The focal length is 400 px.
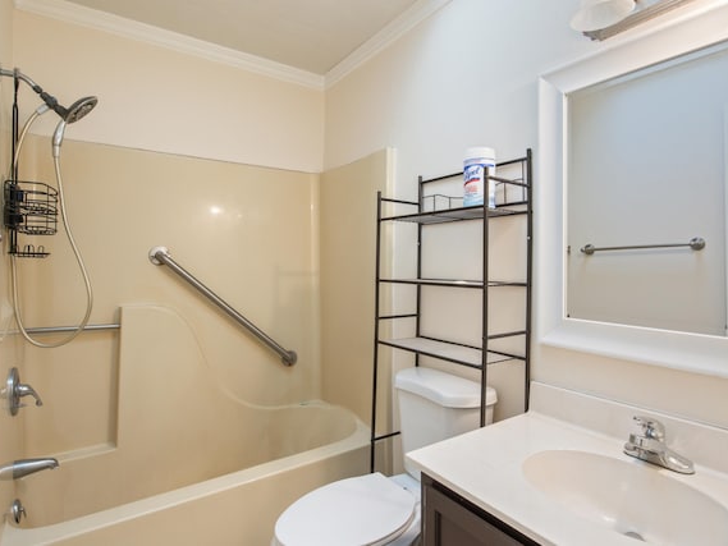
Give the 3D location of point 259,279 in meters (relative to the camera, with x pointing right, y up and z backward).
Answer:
(-0.58, -0.04, -2.26)

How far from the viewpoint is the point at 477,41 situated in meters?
1.41

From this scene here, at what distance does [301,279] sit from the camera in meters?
2.40

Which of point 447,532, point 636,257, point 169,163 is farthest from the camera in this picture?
point 169,163

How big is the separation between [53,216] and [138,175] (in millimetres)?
387

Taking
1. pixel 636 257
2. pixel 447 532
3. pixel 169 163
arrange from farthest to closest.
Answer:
pixel 169 163 > pixel 636 257 > pixel 447 532

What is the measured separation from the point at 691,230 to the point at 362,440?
147 centimetres

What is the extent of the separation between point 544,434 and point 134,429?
5.79 feet

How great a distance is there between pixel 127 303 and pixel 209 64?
4.17 ft

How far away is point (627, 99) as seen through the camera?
1.02 metres

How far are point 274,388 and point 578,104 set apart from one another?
1.97 meters

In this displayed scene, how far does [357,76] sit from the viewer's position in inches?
83.3

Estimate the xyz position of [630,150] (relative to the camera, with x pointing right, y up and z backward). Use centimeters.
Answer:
(70, 32, -102)

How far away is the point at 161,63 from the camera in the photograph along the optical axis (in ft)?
6.52

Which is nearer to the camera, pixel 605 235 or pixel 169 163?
pixel 605 235

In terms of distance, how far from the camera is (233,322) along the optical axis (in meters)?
2.18

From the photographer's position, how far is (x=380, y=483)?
133 centimetres

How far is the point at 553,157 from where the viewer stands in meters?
1.14

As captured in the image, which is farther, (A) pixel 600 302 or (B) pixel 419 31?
(B) pixel 419 31

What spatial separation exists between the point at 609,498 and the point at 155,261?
2.00 meters

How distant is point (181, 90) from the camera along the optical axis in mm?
2033

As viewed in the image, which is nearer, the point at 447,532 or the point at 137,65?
the point at 447,532

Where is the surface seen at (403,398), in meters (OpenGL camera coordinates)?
(0.14, -0.45, -1.44)
